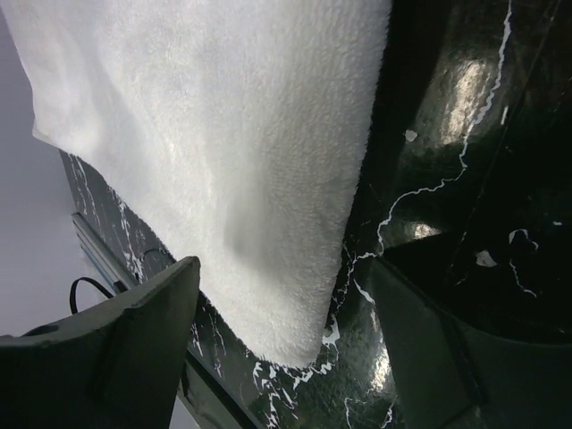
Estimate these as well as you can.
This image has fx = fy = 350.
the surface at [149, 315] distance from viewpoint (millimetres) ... 94
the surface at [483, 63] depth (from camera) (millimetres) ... 98
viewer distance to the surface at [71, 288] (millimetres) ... 682
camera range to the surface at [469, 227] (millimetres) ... 117
